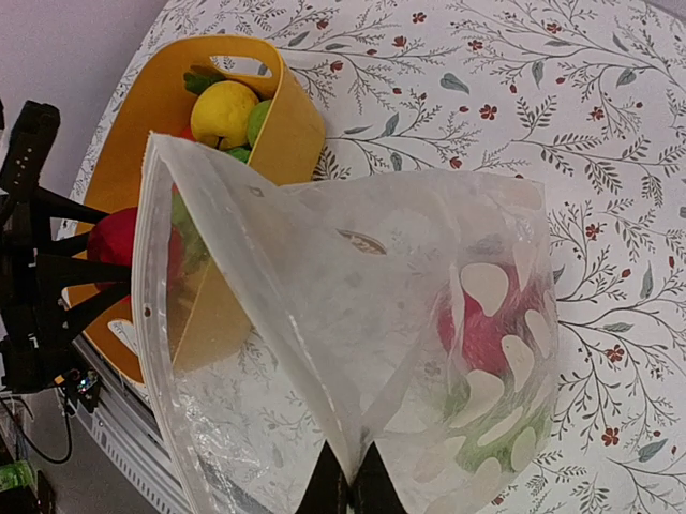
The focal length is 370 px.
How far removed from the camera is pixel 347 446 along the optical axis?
0.079m

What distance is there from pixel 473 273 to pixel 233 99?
27.5cm

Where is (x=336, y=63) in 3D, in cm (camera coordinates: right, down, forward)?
(-1.0, -21.1, 36.5)

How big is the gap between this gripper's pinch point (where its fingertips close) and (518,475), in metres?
0.263

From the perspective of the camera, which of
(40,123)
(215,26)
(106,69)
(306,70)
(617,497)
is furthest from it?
(106,69)

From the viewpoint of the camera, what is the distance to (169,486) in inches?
15.12

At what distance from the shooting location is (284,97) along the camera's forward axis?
0.253 meters

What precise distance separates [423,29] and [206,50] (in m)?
0.227

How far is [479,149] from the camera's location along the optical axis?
0.303 m

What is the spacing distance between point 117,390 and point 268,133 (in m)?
0.438

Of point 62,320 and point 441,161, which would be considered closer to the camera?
point 62,320

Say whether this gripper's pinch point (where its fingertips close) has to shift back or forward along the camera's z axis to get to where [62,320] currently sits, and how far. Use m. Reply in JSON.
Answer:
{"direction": "forward", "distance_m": 0.086}

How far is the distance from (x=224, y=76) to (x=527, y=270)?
35.1 cm

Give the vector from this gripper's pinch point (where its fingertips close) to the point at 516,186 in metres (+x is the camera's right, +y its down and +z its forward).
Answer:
(0.141, -0.109, 0.186)

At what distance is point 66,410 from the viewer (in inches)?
19.06

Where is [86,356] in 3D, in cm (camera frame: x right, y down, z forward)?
(-41.3, 16.1, 46.9)

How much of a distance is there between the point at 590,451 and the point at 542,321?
134 mm

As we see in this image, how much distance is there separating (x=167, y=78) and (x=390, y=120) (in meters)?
0.249

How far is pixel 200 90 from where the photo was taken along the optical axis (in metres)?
0.370

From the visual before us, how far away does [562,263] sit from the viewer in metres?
0.268

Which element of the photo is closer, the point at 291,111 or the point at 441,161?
the point at 291,111

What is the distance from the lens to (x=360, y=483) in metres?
0.070

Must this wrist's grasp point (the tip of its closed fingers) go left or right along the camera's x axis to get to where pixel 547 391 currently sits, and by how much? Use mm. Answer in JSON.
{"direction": "right", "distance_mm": 162}

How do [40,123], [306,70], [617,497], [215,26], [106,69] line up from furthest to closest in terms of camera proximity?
[106,69] > [215,26] > [306,70] > [617,497] > [40,123]

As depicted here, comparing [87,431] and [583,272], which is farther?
[87,431]

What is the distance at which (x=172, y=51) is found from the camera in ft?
1.022

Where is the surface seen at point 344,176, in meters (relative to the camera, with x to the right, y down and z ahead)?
(0.000, -0.076, 0.345)
